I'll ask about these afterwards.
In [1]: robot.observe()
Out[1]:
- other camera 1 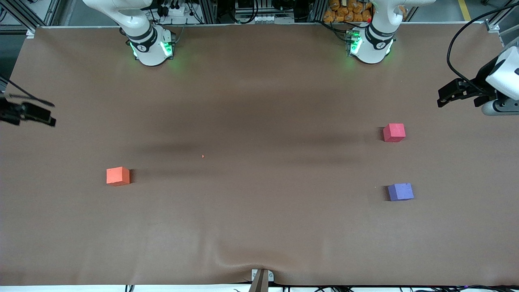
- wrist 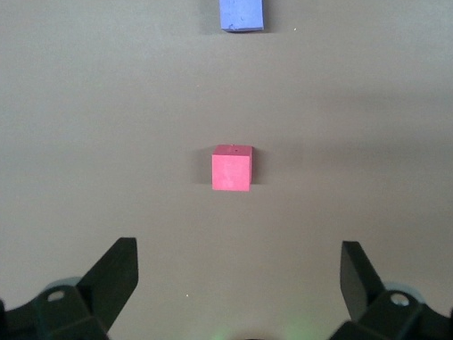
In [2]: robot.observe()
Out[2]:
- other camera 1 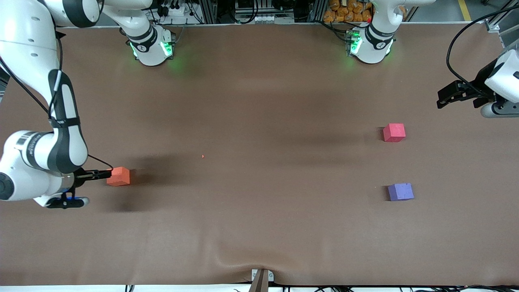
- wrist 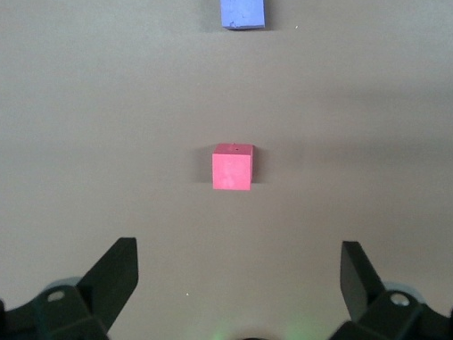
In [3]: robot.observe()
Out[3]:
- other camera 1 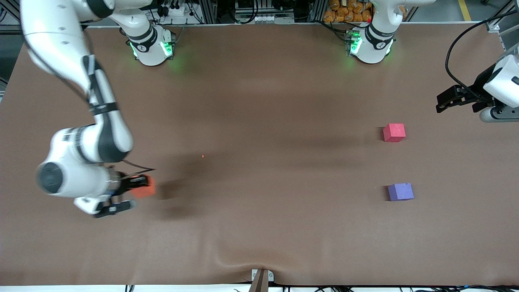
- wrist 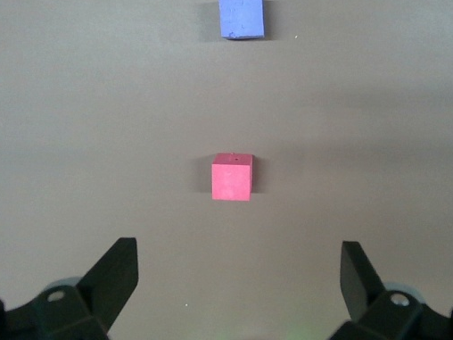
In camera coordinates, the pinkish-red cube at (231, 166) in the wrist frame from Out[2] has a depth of 54.4 cm.
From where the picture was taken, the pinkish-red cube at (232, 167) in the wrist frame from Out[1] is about 54.8 cm away.
